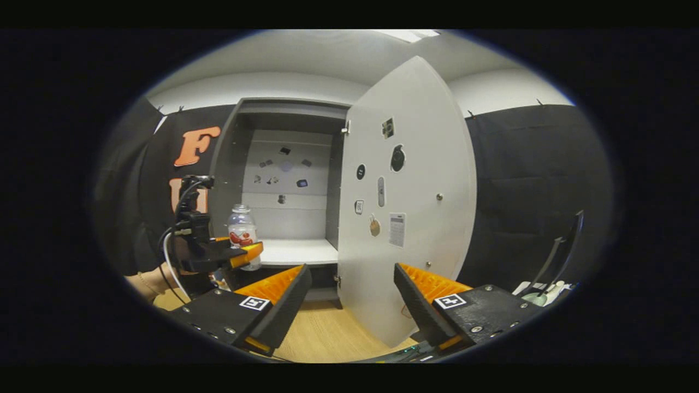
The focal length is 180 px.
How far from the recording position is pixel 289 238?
271 millimetres

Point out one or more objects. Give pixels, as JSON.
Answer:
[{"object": "wooden table", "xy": [327, 333]}, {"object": "wide-open cabinet door", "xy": [407, 218]}, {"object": "bottle", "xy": [242, 229]}]
